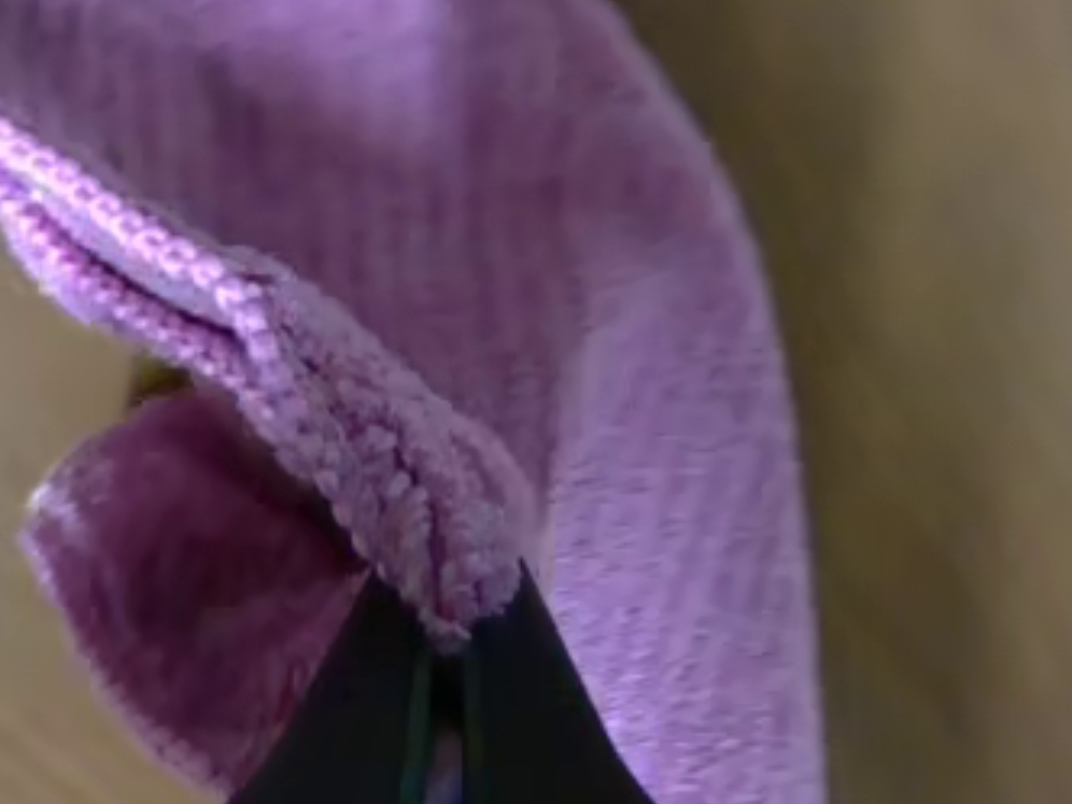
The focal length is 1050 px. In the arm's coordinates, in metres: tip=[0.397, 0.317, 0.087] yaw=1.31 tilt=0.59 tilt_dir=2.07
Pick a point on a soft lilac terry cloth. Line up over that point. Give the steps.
Soft lilac terry cloth: at (385, 163)
Going straight down, the gripper lands at: (213, 445)
Error right in the image ≈ 0.031 m
Error up in the image ≈ 0.048 m
Image right, in the arm's axes = (cos(yaw), sin(yaw)) = (cos(1.31), sin(1.31)) = (0.258, 0.966)
Image up, in the arm's axes = (-sin(yaw), cos(yaw)) = (-0.966, 0.258)
Move = error right · image right + error up · image up = 0.031 · (0.258, 0.966) + 0.048 · (-0.966, 0.258) = (-0.038, 0.042) m
Goal = tip + move = (0.397, 0.317) + (-0.038, 0.042) = (0.359, 0.359) m
Distance to move = √((-0.038)² + 0.042²) = 0.057 m
Lined up before moving (within 0.02 m)? 0.057 ≥ 0.02, so no
